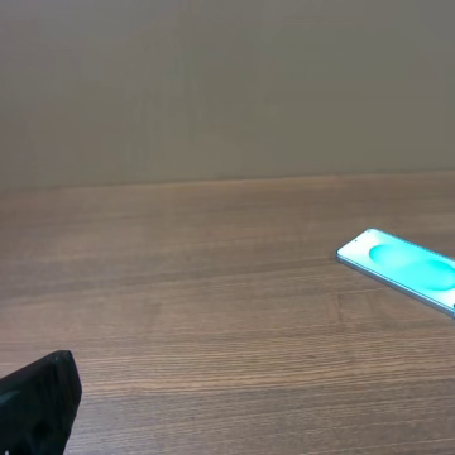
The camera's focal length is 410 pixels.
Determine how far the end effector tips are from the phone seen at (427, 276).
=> Around 32.8 centimetres
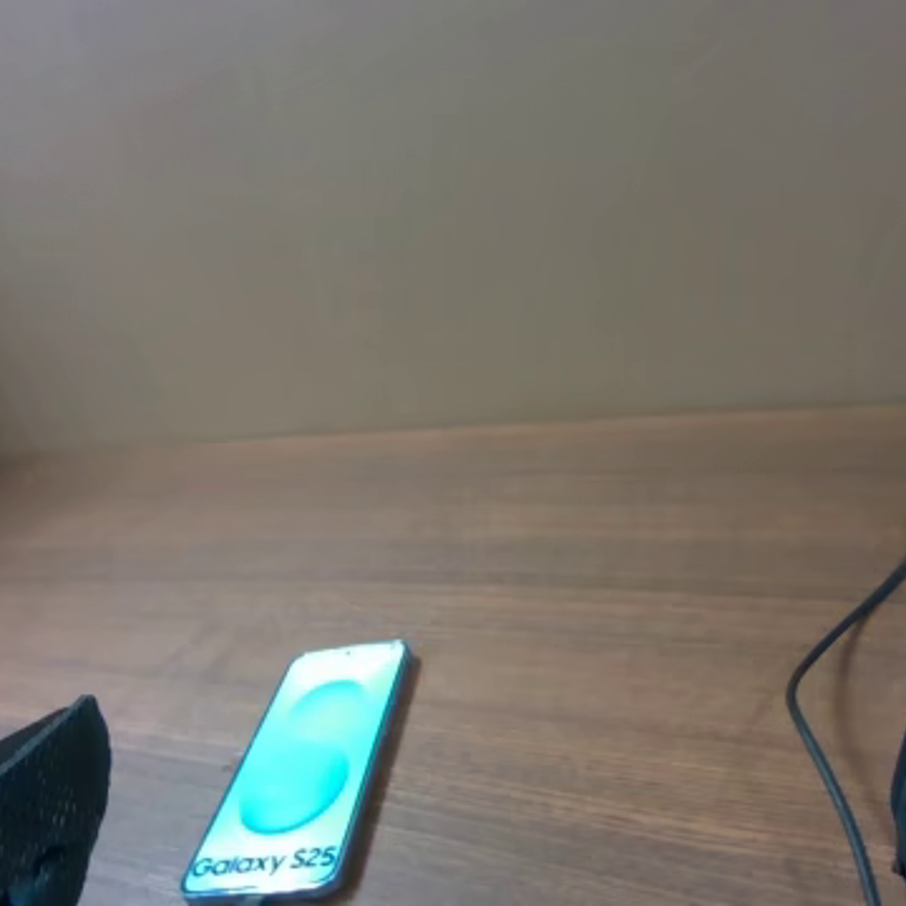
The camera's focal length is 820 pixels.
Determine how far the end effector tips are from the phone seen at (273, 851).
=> Around 27.6 centimetres
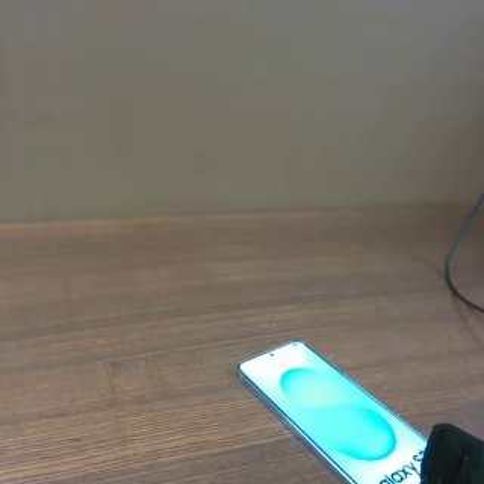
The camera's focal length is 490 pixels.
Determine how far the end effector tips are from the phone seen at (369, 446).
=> Around 26.4 centimetres
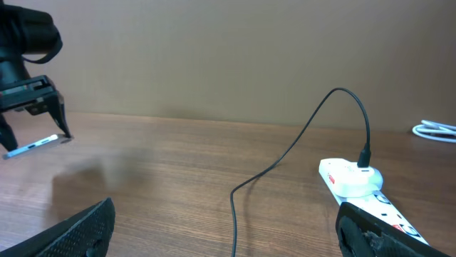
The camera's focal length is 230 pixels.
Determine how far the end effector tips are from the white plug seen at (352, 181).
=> Around 28.4 centimetres
